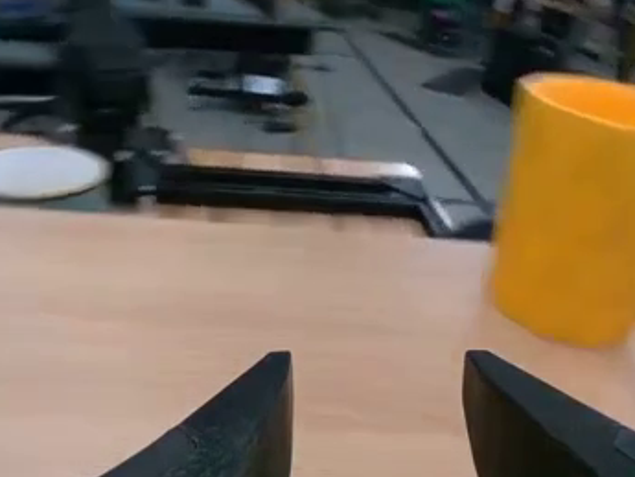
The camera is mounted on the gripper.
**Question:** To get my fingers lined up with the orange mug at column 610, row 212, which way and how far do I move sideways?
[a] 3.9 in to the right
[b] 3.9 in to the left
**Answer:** [a] 3.9 in to the right

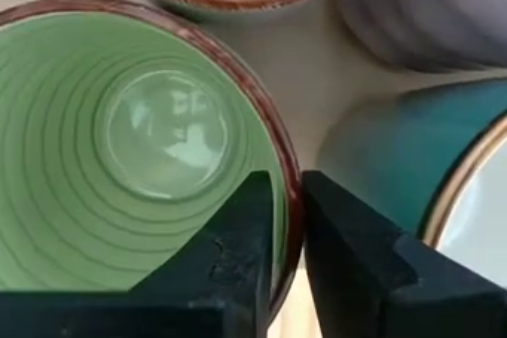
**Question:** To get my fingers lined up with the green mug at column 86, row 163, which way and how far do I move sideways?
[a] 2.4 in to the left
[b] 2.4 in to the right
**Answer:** [a] 2.4 in to the left

